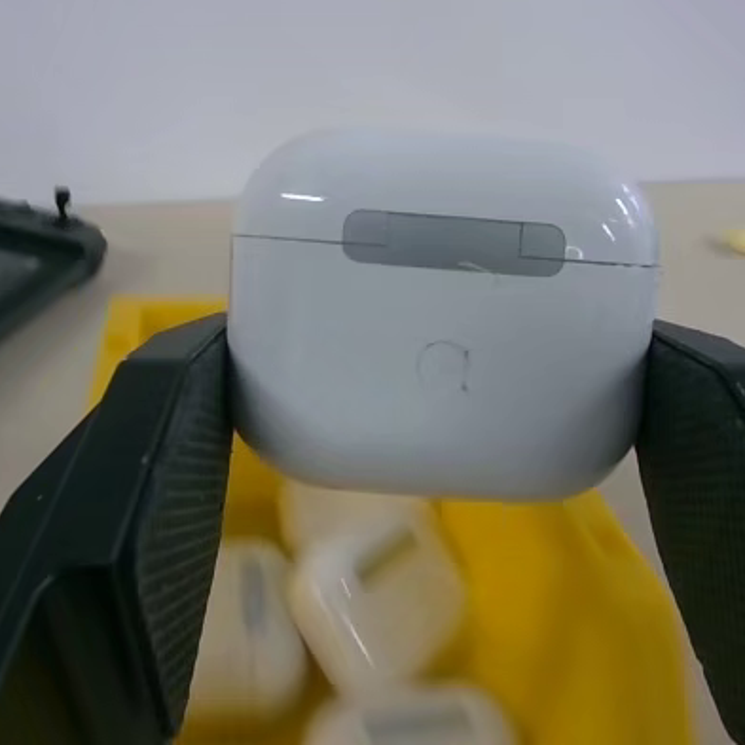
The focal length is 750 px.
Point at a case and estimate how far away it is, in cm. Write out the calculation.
Pixel: (442, 311)
Opposite edges: (230, 303), (650, 327)
Apparent size = sqrt((650 - 230)**2 + (327 - 303)**2) = 421 px
Real size ~ 5.0 cm
Depth = focal length * real size / apparent size = 750 * 5.0 / 421 = 8.9 cm
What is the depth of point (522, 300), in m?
0.086
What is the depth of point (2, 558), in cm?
6.0
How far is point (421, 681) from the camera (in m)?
0.178
